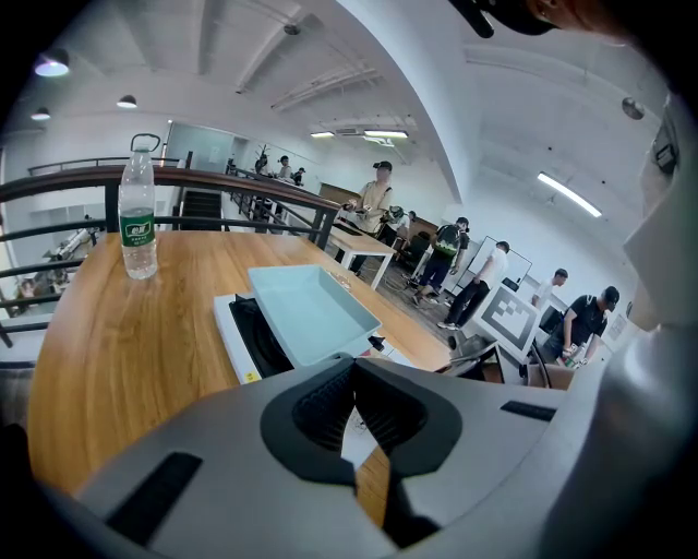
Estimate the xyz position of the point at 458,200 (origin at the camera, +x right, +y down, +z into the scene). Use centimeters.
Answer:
(241.0, -174.4, 308.5)

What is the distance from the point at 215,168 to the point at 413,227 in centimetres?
611.0

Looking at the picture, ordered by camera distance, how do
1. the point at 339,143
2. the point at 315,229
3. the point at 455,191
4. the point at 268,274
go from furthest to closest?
the point at 339,143, the point at 455,191, the point at 315,229, the point at 268,274

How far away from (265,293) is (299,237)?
2.403ft

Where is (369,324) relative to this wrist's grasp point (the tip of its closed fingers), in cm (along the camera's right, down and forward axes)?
(2.5, 2.8, 17.3)

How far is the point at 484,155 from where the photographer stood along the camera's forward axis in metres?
2.517

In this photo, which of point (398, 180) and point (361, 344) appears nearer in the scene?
point (361, 344)

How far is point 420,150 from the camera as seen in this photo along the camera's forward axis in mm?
3541

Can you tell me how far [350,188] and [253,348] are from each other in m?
5.668

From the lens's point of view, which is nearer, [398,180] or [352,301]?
[352,301]

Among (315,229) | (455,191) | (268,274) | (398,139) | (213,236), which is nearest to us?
(268,274)

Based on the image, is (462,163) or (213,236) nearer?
(213,236)

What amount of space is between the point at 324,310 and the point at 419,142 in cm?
487.4

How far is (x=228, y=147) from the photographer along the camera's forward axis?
11.494 feet

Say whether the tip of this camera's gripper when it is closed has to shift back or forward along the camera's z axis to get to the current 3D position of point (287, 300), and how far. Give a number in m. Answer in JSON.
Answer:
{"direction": "forward", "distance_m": 0.181}

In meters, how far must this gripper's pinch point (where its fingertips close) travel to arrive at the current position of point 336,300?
0.224

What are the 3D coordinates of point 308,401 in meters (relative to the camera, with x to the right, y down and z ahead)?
(-0.018, 0.054, 0.061)

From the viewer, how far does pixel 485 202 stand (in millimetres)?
2923

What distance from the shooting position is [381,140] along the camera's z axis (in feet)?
10.836

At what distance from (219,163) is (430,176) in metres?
6.077

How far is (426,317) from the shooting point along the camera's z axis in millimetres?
2433

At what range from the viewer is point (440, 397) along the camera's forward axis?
5.3 cm

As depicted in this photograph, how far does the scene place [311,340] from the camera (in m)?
0.245

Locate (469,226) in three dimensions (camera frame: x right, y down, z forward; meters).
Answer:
(2.754, -1.204, 3.236)

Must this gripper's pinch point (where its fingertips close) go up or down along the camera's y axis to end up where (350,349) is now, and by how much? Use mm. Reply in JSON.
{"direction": "down", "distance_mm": 41}

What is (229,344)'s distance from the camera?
193mm

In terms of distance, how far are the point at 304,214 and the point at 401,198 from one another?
3.627 meters
